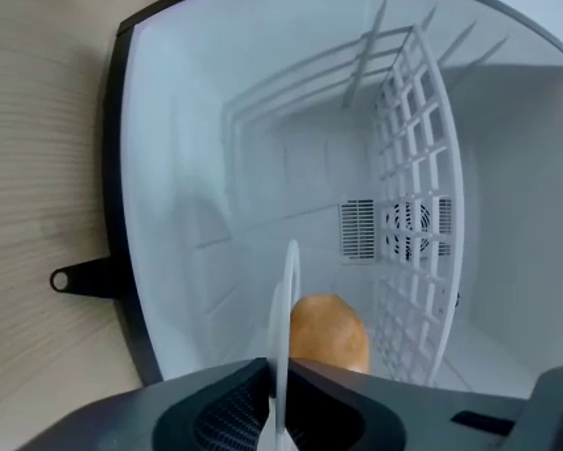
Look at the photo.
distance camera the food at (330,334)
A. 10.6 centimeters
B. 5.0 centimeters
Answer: A
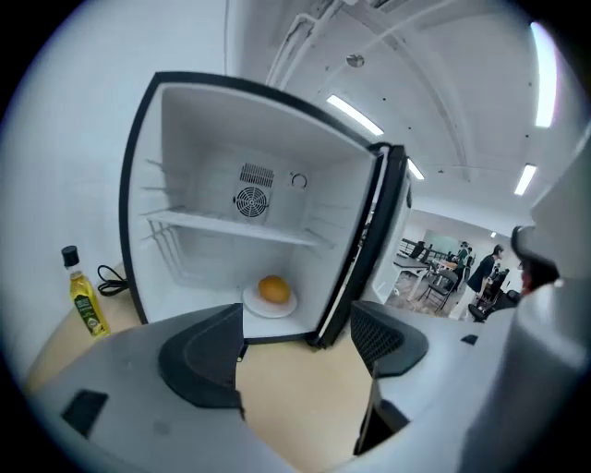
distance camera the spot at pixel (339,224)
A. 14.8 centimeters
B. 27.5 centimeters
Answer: B
